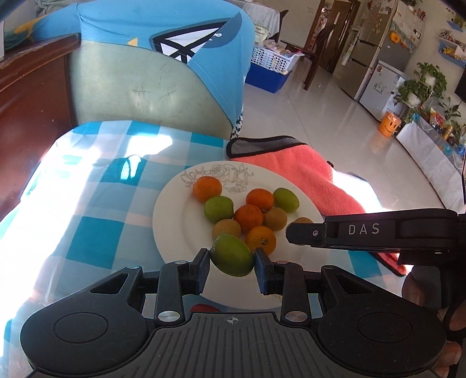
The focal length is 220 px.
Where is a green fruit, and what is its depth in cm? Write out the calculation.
Position in the image: (217, 208)
Opposite edges: (204, 213), (233, 204)
Size in the image = √((233 - 204)² + (213 - 204)²) = 30 px
Physical size ≈ 3.2 cm
Depth = focal length · physical size / size in the image = 220 · 3.2 / 30 = 23.5 cm
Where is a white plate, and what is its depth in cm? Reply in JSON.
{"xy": [182, 228], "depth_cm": 22.2}
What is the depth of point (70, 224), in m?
0.20
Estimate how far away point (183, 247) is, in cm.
20.6
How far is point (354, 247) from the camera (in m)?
0.11
